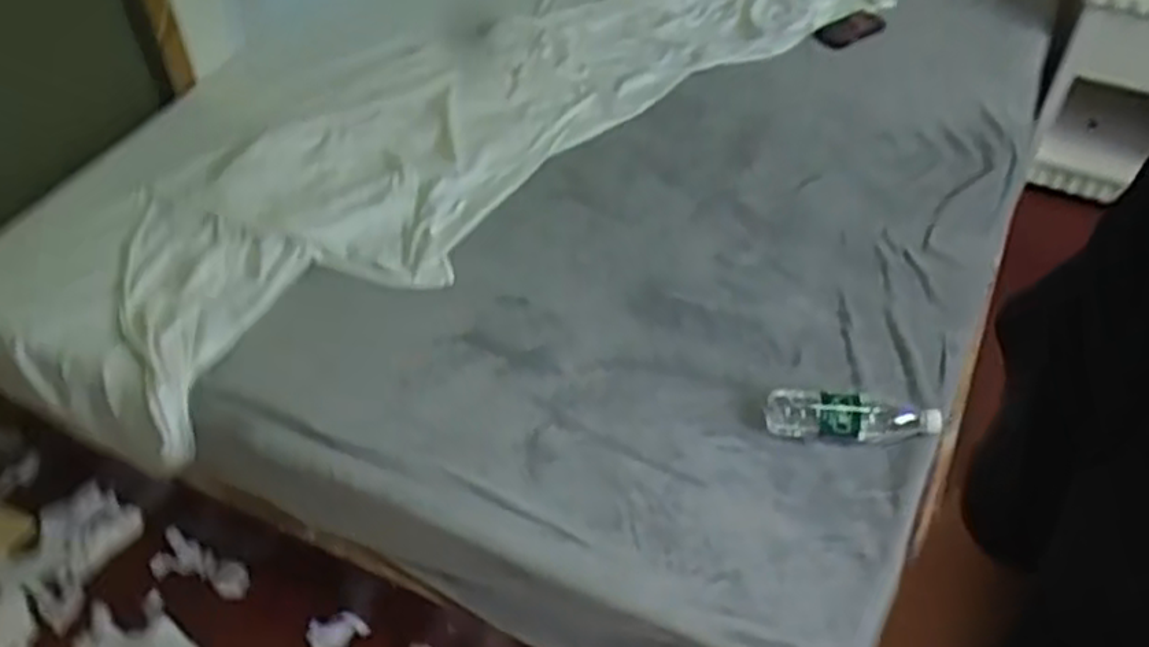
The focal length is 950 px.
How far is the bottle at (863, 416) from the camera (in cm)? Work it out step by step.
Edge pixels: (763, 412), (943, 423)
Actual size ~ 25.0 cm
Size in the image = sqrt((943 - 763)**2 + (423 - 412)**2) = 180 px
Distance = focal length * actual size / size in the image = 950 * 25.0 / 180 = 131.9 cm
